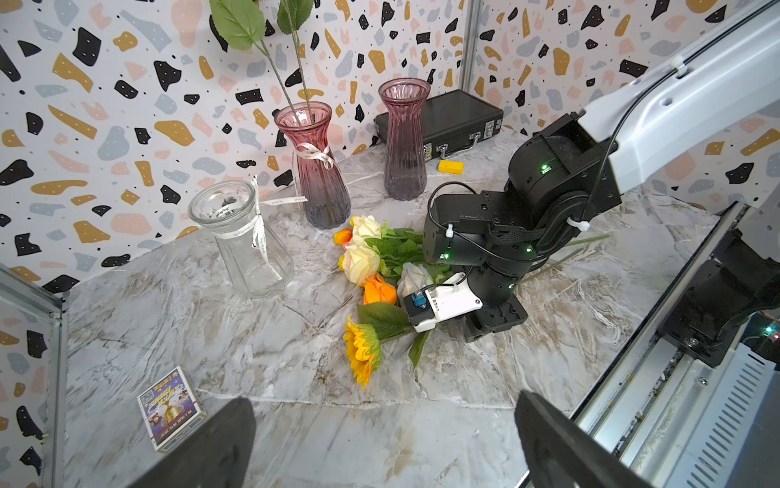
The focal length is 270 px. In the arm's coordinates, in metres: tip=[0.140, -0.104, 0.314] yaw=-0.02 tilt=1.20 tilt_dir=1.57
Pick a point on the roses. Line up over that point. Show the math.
Roses: at (363, 258)
Going straight down, the gripper lands at: (399, 486)
Gap right in the picture ≈ -0.047 m
Gap up in the picture ≈ 0.263 m
Picture right, in the arm's axes = (cos(yaw), sin(yaw)) = (cos(-0.02), sin(-0.02)) = (1.000, -0.020)
Picture up, in the arm's axes = (-sin(yaw), cos(yaw)) = (0.020, 1.000)
Move = gap right × picture right + gap up × picture up = -0.047 × (1.000, -0.020) + 0.263 × (0.020, 1.000) = (-0.042, 0.264) m
New position = tip + move = (0.140, -0.104) + (-0.042, 0.264) = (0.098, 0.160) m
Length of the move = √((-0.042)² + 0.264²) = 0.267 m
Lined up before moving (within 0.02 m)? 0.267 ≥ 0.02, so no
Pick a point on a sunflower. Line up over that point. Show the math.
Sunflower: at (363, 351)
Going straight down, the gripper lands at: (399, 486)
Gap right in the picture ≈ -0.041 m
Gap up in the picture ≈ 0.124 m
Picture right, in the arm's axes = (cos(yaw), sin(yaw)) = (cos(-0.02), sin(-0.02)) = (1.000, -0.020)
Picture up, in the arm's axes = (-sin(yaw), cos(yaw)) = (0.020, 1.000)
Move = gap right × picture right + gap up × picture up = -0.041 × (1.000, -0.020) + 0.124 × (0.020, 1.000) = (-0.039, 0.125) m
New position = tip + move = (0.140, -0.104) + (-0.039, 0.125) = (0.101, 0.021) m
Length of the move = √((-0.039)² + 0.125²) = 0.131 m
Lined up before moving (within 0.02 m)? 0.131 ≥ 0.02, so no
